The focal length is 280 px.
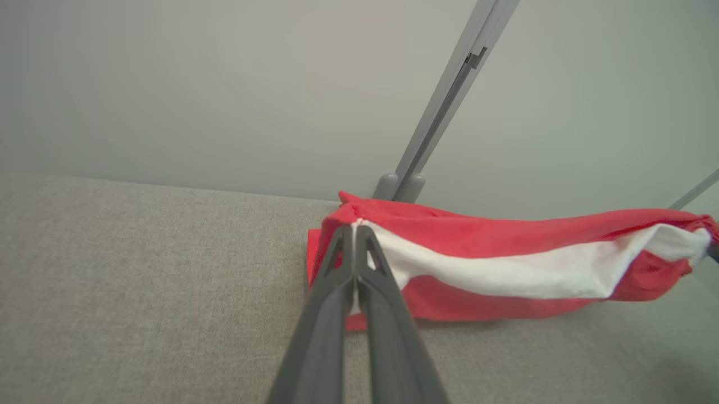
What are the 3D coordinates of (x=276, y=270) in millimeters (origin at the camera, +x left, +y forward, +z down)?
(56, 183, 38)

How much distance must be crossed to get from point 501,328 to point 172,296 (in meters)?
0.226

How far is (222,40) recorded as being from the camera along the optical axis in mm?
302

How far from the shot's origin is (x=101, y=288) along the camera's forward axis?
138 millimetres

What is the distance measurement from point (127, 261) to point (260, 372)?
0.101 m

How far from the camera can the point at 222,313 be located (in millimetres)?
150

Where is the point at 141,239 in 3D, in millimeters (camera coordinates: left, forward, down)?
(136, 167, 17)

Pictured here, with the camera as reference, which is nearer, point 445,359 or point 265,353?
point 265,353

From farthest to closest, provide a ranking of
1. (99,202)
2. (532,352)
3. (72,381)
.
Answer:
(532,352) → (99,202) → (72,381)

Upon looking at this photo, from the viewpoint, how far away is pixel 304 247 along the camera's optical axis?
208mm

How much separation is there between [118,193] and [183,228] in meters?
0.057

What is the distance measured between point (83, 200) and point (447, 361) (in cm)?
26.0

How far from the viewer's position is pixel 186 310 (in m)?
0.144

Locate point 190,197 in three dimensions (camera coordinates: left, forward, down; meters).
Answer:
(0.131, 0.210, -0.012)

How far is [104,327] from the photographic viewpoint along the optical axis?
0.410ft

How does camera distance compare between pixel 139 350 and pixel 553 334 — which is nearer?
pixel 139 350

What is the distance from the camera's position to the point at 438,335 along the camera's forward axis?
18.7cm

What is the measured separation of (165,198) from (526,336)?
0.296 meters

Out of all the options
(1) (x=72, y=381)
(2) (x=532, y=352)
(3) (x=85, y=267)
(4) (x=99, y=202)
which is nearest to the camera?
(1) (x=72, y=381)

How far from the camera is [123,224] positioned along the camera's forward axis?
17.1 cm

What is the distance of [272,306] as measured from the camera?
16.3cm

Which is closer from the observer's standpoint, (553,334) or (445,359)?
(445,359)

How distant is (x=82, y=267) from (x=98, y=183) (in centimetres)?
8.0
